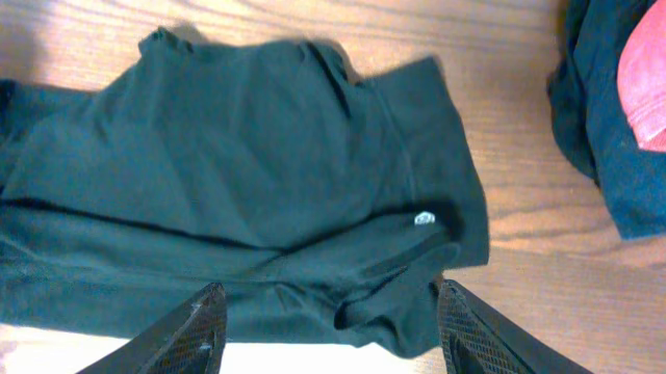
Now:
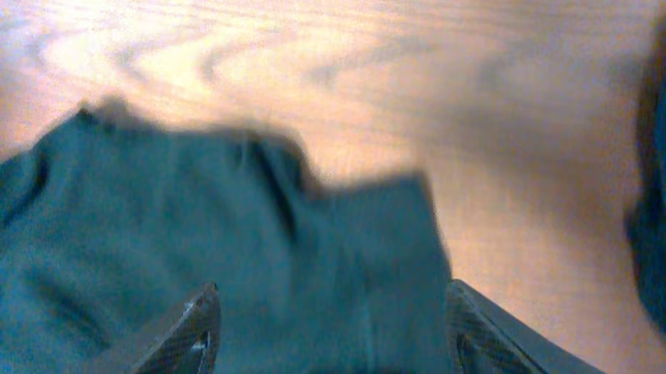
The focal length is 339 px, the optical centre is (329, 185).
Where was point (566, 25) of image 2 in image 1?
out of view
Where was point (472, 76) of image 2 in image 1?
out of view
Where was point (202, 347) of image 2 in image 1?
on the gripper
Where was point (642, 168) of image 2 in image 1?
[561, 46]
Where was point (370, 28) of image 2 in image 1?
out of view
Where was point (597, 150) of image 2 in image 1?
[531, 34]
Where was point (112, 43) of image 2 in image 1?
out of view
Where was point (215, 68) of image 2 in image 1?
out of view
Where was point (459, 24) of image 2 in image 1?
out of view
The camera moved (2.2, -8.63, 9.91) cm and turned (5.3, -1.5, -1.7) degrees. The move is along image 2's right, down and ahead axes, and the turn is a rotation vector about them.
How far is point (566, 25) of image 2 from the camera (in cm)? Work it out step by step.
In image 1: out of view, so can't triangulate
Depth by eye ≈ 25.3 cm
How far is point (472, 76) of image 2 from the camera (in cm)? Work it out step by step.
In image 1: out of view, so can't triangulate
Depth by eye ≈ 26.0 cm
